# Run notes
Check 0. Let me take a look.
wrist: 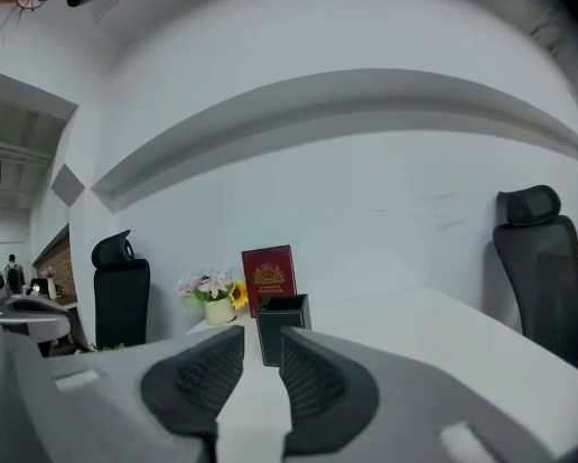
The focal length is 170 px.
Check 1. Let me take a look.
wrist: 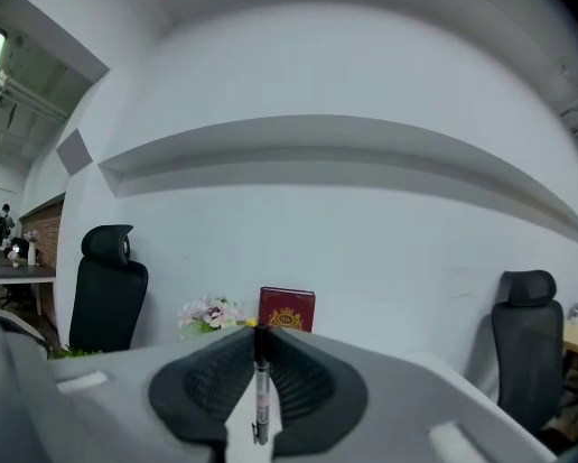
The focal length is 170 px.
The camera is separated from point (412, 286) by 51.9 cm.
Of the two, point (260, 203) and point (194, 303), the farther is point (260, 203).
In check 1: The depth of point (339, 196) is 57.0 cm.
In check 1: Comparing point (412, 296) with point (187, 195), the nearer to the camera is point (412, 296).
